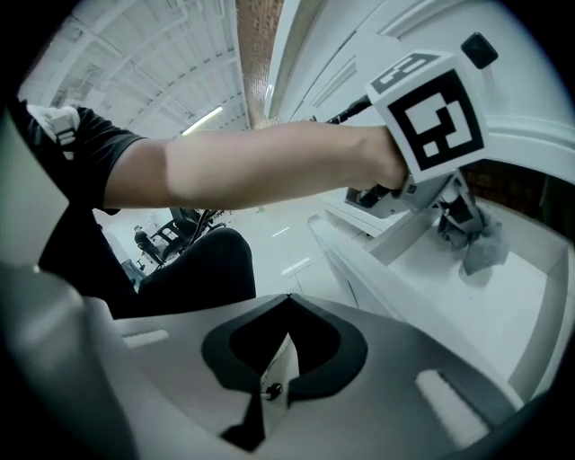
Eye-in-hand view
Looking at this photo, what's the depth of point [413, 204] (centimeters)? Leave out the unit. 9.4
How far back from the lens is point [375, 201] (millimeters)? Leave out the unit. 139
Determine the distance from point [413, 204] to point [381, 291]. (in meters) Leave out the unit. 0.087
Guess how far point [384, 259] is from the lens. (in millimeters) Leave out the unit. 200
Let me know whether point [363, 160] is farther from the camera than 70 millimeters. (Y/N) Y
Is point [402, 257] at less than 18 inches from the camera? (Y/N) Y
